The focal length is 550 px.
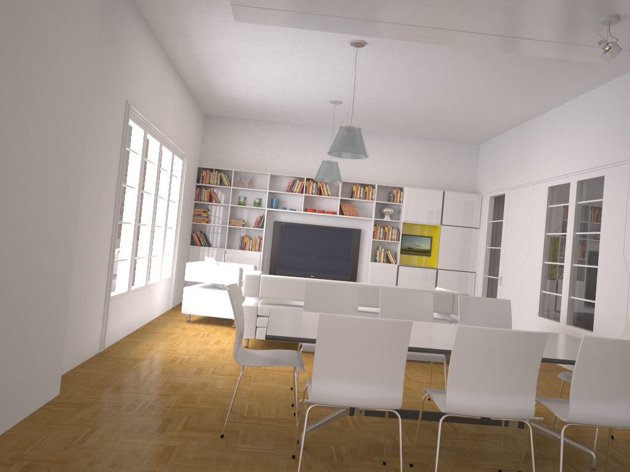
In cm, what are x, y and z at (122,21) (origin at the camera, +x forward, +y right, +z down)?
(512, -181, -191)

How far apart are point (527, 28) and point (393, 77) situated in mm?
2412

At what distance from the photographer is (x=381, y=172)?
10577 millimetres

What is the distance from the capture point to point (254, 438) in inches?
136

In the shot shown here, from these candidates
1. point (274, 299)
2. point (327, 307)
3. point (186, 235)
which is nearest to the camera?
point (327, 307)

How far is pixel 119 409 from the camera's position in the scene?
3776 millimetres

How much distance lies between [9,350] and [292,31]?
13.6ft

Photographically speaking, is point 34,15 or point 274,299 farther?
point 274,299

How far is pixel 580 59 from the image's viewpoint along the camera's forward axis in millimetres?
5395

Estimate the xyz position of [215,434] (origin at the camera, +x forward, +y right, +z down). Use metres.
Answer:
(3.47, -0.63, 1.33)

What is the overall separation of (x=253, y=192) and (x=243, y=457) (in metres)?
7.49

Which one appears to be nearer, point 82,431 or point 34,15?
point 34,15

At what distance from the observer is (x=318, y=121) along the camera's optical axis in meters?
10.0

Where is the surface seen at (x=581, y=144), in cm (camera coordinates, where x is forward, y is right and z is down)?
(695, 340, -102)

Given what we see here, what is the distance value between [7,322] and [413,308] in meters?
3.10

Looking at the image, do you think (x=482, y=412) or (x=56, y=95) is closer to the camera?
(x=482, y=412)

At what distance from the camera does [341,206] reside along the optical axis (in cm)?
1020

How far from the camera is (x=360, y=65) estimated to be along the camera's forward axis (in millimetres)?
6713

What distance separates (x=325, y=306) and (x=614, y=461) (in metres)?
2.36

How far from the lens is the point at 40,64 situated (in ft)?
10.5

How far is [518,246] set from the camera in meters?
8.53

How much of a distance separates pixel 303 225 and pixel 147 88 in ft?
15.3

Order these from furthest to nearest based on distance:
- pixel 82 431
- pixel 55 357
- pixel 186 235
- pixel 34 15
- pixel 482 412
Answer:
pixel 186 235
pixel 55 357
pixel 82 431
pixel 34 15
pixel 482 412
